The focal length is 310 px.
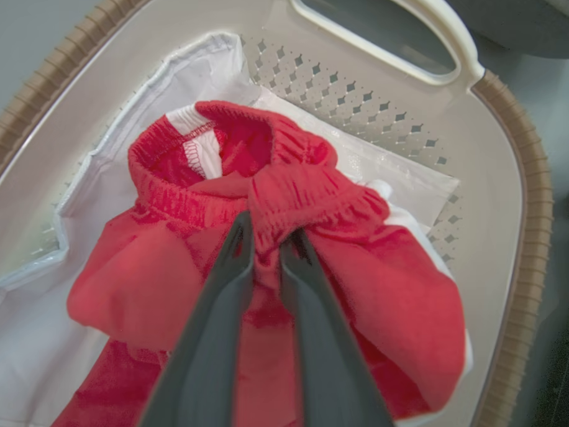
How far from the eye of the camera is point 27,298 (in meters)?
0.145

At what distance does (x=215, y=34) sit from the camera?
170 millimetres

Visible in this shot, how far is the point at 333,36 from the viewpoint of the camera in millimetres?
162

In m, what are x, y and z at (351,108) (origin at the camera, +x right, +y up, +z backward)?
(0.043, 0.068, -0.199)

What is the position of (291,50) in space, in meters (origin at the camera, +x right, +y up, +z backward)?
(0.004, 0.096, -0.178)

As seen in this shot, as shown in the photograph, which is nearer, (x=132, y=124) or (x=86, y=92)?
(x=86, y=92)

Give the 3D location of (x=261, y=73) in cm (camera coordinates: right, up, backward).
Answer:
(-1.5, 9.2, -19.6)

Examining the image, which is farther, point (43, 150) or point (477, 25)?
point (477, 25)

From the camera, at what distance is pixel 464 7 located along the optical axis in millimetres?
245

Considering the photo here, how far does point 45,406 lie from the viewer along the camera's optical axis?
153 millimetres

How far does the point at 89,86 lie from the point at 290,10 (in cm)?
11.0

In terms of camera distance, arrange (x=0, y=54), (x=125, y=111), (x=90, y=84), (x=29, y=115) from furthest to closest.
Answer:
(x=0, y=54)
(x=125, y=111)
(x=90, y=84)
(x=29, y=115)

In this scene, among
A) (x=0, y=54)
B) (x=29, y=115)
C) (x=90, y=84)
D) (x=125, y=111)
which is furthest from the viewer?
(x=0, y=54)

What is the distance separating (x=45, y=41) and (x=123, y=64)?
0.648ft

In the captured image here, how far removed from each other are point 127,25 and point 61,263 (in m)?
0.130

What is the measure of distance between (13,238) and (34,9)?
275 millimetres

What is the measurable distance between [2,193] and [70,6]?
264 mm

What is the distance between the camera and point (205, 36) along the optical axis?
0.559 feet

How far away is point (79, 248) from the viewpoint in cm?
17.0

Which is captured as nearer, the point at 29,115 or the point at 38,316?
the point at 29,115

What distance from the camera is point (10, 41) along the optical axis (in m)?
0.253

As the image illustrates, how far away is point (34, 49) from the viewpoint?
0.257 m

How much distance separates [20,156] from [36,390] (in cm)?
12.4
